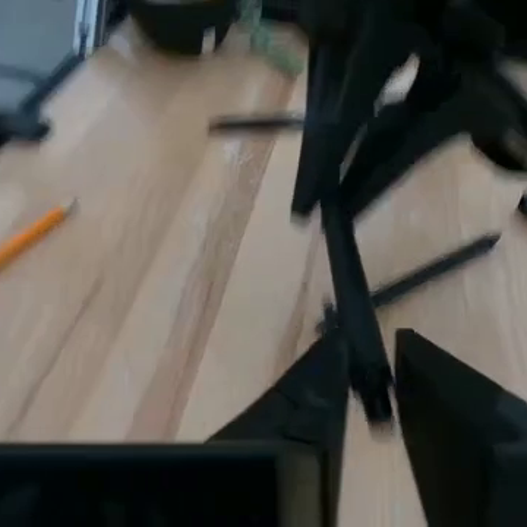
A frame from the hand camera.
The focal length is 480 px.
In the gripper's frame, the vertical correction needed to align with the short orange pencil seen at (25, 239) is 2.7 cm down.
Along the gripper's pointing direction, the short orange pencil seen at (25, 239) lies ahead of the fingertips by 17.0 cm.
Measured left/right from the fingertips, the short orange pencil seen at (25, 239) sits 18.7 cm to the left.
